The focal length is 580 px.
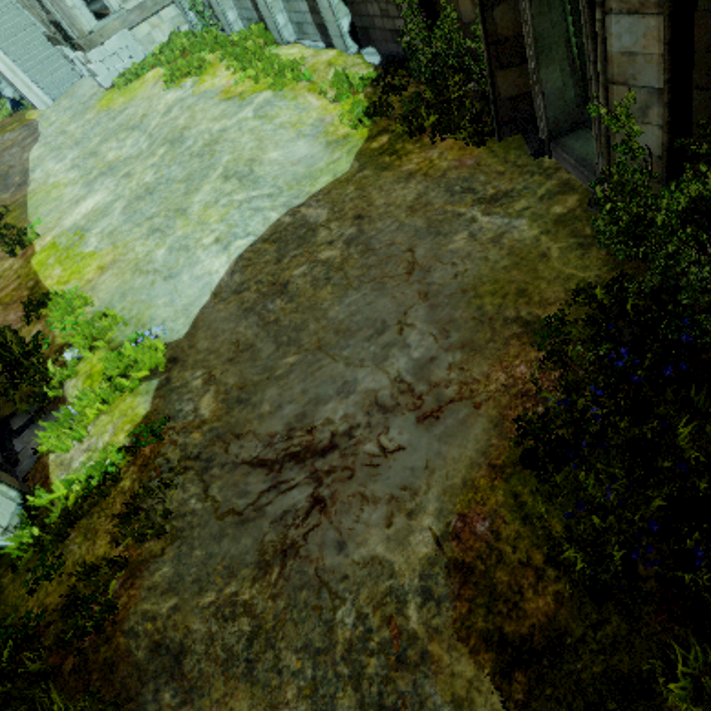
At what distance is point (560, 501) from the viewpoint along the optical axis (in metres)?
6.18

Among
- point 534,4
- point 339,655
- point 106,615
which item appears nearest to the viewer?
point 339,655

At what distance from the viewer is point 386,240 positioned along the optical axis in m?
10.4

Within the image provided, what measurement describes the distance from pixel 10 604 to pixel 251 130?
11.2 metres

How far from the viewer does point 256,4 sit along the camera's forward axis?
18.2 metres

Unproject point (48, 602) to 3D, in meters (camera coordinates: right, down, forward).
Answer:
(-3.73, 3.02, 8.03)

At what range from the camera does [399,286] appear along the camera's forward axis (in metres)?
9.44

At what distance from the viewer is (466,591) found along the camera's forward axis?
20.0 feet

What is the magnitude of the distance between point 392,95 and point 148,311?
24.4 feet

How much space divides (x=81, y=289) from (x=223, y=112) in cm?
666

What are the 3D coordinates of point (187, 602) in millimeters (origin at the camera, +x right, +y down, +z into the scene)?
(-1883, 2823, 7293)

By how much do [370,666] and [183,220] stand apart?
33.1 feet

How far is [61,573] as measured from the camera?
8182 millimetres

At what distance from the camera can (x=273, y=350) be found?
981cm

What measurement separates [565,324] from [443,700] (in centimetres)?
430

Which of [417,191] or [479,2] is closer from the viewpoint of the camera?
[479,2]

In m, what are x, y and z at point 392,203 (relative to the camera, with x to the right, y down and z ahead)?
(0.75, -2.93, 10.99)

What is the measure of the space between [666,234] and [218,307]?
7.62 m

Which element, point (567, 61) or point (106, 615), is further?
point (567, 61)

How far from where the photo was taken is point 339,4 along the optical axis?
15141 mm

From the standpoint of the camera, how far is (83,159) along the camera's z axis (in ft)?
64.8

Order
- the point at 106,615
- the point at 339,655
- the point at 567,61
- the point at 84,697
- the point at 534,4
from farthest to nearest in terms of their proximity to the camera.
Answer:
1. the point at 567,61
2. the point at 534,4
3. the point at 106,615
4. the point at 84,697
5. the point at 339,655

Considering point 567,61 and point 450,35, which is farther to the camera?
point 450,35
